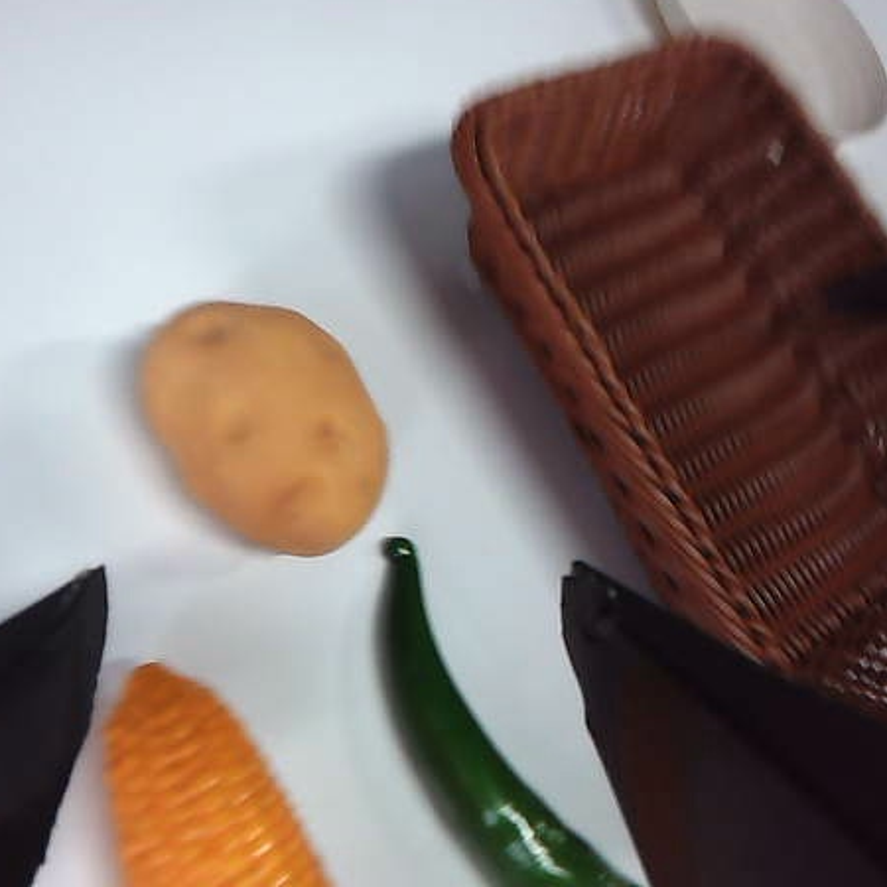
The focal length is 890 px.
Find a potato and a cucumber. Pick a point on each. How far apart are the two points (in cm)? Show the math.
Potato: at (265, 424), depth ≈ 26.1 cm
Cucumber: at (462, 750), depth ≈ 28.6 cm
Difference across the image ≈ 12.0 cm
Depth difference = 28.6 - 26.1 = 2.5 cm
Distance = sqrt(difference across the image^2 + depth difference^2) = sqrt(12.0^2 + 2.5^2) = 12.3 cm
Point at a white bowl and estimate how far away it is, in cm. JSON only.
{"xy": [779, 18], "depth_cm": 62.2}
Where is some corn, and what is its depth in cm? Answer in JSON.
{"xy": [205, 787], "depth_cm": 22.5}
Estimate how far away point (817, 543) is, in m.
0.385
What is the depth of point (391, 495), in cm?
34.2
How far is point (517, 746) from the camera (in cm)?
31.9
